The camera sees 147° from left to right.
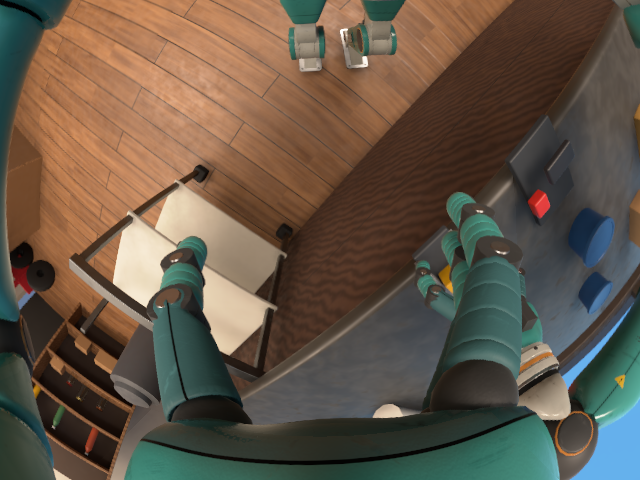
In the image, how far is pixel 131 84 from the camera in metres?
0.884

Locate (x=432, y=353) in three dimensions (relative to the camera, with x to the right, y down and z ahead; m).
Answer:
(0.229, 0.231, 0.438)

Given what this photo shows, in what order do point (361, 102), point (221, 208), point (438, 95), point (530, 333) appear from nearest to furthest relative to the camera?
point (530, 333) → point (438, 95) → point (361, 102) → point (221, 208)

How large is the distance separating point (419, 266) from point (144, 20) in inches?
63.99

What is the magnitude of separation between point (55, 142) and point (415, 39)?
7.689ft

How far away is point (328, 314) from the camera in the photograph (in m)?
0.596

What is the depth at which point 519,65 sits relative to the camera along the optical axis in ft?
1.390

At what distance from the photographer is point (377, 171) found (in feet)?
2.884

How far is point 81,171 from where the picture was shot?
109.2cm

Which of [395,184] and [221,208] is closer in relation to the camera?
[395,184]

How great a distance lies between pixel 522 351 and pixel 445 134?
635 mm

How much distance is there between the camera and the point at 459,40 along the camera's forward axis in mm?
812

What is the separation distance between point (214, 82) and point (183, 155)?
0.406m

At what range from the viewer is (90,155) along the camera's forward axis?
1.050 m

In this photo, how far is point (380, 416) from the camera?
1.774 feet

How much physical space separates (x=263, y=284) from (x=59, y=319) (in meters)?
3.266

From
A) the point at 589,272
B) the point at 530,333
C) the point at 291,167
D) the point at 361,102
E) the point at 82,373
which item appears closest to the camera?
the point at 530,333

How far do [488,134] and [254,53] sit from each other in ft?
3.307

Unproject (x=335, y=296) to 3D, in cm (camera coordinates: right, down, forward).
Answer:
(3.9, 14.3, 62.1)

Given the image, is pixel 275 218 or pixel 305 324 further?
pixel 275 218

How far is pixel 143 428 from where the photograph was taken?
173.7 centimetres

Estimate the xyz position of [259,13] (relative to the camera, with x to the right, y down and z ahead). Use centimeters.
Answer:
(-27.4, -102.4, 77.9)

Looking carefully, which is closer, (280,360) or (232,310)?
(280,360)
